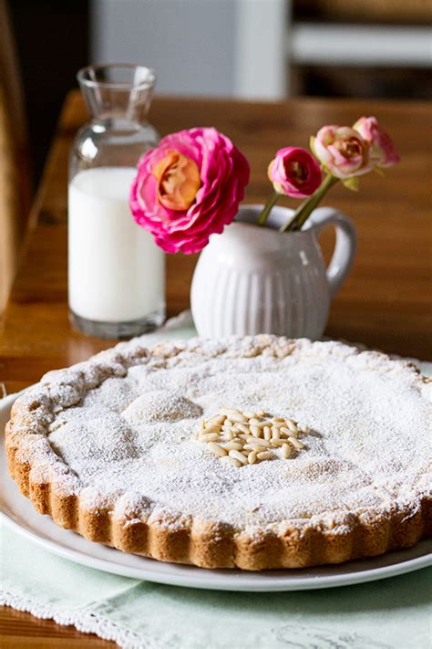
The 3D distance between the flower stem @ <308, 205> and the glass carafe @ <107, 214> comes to 15 centimetres.
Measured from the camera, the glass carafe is 117 centimetres away.
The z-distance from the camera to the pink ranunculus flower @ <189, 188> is 108 centimetres.
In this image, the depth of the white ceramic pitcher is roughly 114 centimetres.
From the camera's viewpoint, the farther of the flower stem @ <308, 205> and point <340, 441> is the flower stem @ <308, 205>.
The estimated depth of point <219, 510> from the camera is 90 centimetres.
